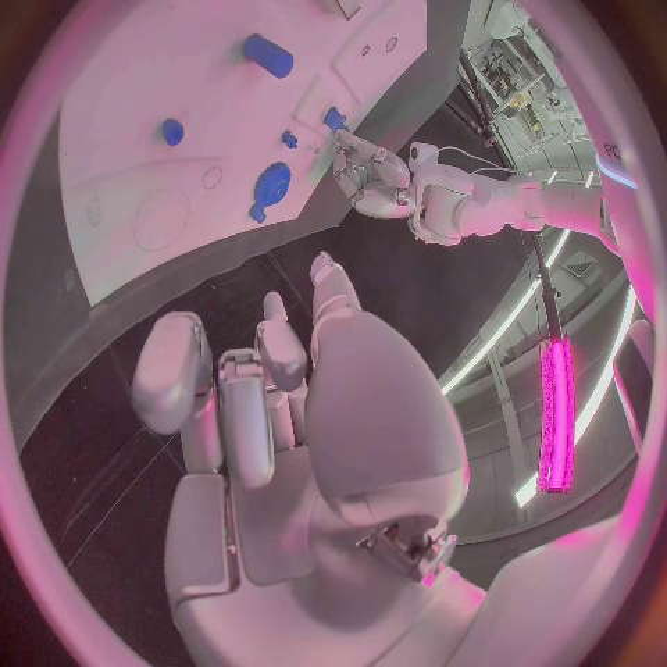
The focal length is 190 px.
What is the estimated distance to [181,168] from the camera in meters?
0.11

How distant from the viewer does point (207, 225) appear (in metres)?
0.20

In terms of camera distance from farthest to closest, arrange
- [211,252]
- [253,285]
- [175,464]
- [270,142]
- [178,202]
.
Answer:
1. [253,285]
2. [175,464]
3. [211,252]
4. [270,142]
5. [178,202]

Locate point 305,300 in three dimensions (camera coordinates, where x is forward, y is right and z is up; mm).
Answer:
(886, -103, 125)

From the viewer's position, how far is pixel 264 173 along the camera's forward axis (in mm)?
207

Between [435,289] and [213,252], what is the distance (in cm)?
111.8

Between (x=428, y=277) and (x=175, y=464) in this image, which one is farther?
(x=428, y=277)

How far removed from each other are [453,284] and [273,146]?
1.16 metres

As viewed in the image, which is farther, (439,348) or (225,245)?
(439,348)

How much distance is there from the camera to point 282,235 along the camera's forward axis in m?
0.42

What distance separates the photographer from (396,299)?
1.02m

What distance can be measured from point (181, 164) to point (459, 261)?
1268 mm

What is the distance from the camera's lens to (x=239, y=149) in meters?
0.14

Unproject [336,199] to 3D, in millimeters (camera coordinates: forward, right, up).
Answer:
(512, 31, 325)

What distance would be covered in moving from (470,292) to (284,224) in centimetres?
118.3

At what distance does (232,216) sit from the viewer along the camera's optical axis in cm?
22.5

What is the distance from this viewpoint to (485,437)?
6.239 ft

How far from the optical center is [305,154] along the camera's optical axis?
0.787ft

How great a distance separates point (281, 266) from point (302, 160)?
2.092 feet

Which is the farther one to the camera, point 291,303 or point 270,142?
point 291,303

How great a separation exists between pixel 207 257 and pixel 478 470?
10.398 feet

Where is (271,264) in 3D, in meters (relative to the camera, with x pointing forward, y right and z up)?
(0.843, -0.261, 0.262)

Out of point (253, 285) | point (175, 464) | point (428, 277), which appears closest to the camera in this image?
point (175, 464)
